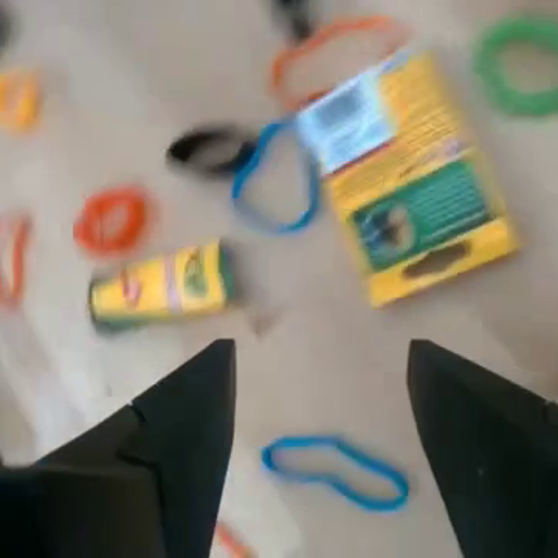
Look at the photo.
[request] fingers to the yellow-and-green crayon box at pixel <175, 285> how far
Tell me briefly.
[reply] Estimated at 19.7 cm.
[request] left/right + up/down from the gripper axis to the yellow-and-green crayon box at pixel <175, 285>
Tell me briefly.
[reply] Move 7.2 cm to the left and 5.2 cm down.
